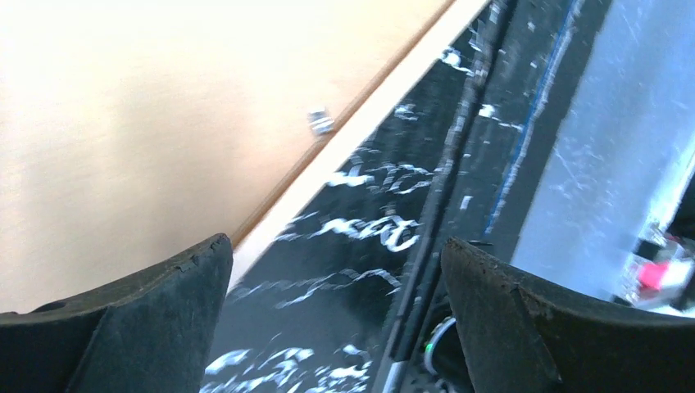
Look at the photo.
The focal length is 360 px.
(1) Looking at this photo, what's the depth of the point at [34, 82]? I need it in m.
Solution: Around 0.132 m.
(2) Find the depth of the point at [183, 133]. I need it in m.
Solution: The camera is 0.165 m from the point at [183, 133].
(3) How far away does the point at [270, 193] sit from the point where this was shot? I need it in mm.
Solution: Maybe 198 mm.
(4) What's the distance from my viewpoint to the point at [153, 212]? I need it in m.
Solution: Maybe 0.171 m.
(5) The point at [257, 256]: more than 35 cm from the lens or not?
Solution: No.
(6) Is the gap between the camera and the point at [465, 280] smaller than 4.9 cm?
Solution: No.
